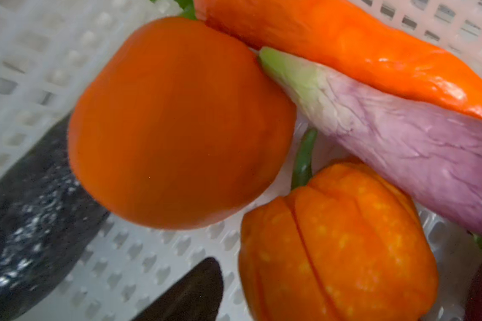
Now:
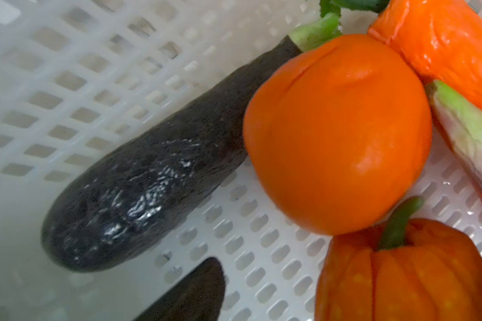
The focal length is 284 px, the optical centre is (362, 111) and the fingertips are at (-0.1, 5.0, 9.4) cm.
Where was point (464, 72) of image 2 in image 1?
[282, 24]
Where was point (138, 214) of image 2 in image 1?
[11, 260]
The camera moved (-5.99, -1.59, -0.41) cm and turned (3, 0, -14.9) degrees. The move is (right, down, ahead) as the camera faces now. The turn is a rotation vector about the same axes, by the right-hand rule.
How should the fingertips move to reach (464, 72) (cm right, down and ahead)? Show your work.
Same point in image 1: (282, 24)
Lens distortion: small
Without the rotation = (282, 24) rotated by (-3, 0, 14.9) degrees = (306, 23)
Shift in x = 306 - 464 = -158 px
Pixels from centre = 306 - 362 = -56 px
Depth = (focal length × move right - pixels from centre × move ahead) / shift = (284 × (-5.99) - (-56) × (-0.41)) / (-158) = (-1701.16 - 22.96) / (-158) = -1724.12 / (-158) = 10.9 cm
Right of the camera = (x - centre x) × depth / focal length = (464 - 362) × 10.9 / 284 = 3.9 cm
Down from the camera = (y - centre y) × depth / focal length = (72 - 111) × 10.9 / 284 = -1.5 cm
From the fingertips = (right, down, depth) - fingertips = (3.9, -1.5, 10.9) - (-0.1, 5.0, 9.4) = (4.0, -6.5, 1.5) cm
Would the fingertips close on that exact spot? no
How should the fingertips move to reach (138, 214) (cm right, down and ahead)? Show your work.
Same point in image 1: (11, 260)
Lens distortion: small
Without the rotation = (11, 260) rotated by (-3, 0, 14.9) degrees = (-25, 181)
Shift in x = -25 - 138 = -163 px
Pixels from centre = -25 - 362 = -387 px
Depth = (focal length × move right - pixels from centre × move ahead) / shift = (284 × (-5.99) - (-387) × (-0.41)) / (-163) = (-1701.16 - 158.67) / (-163) = -1859.83 / (-163) = 11.4 cm
Right of the camera ≈ -9.1 cm
Down from the camera ≈ 3.9 cm
From the fingertips = (right, down, depth) - fingertips = (-9.1, 3.9, 11.4) - (-0.1, 5.0, 9.4) = (-9.0, -1.1, 2.0) cm
Would the fingertips close on that exact spot? no
